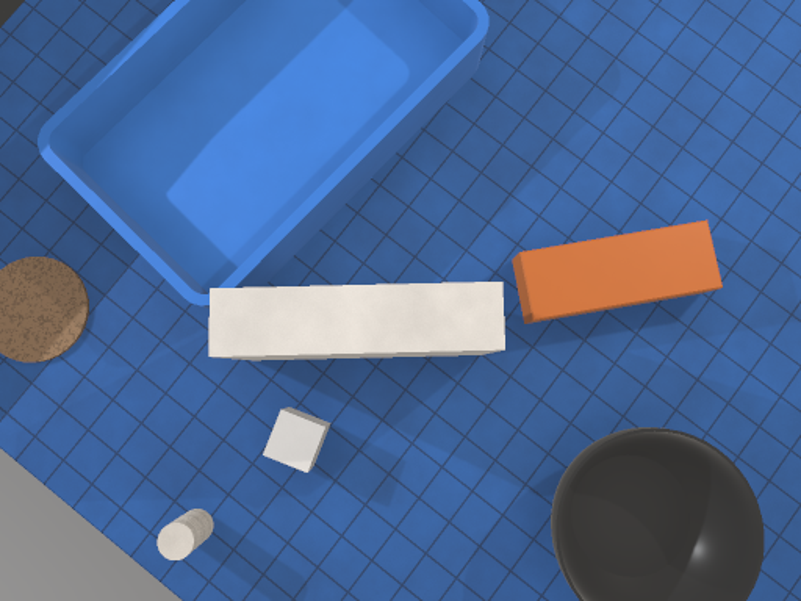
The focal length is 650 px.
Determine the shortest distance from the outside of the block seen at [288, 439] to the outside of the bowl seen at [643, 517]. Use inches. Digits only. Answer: 7
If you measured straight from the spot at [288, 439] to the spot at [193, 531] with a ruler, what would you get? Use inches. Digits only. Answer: 4
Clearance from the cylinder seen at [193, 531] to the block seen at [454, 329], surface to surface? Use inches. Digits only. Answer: 5
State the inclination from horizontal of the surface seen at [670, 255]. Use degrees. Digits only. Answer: 0
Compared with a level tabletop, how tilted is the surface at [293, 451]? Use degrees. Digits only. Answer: 0
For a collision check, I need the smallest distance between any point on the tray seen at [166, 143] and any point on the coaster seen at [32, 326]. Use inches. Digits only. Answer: 2
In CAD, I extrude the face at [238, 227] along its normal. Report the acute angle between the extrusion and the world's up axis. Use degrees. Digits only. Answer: 0
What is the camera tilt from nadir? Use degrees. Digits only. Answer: 6
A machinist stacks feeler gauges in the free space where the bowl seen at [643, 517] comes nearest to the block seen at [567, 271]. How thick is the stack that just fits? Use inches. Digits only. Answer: 4
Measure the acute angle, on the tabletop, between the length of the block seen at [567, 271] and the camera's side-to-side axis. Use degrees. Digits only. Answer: 10
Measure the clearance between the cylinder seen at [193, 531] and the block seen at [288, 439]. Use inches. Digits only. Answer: 3
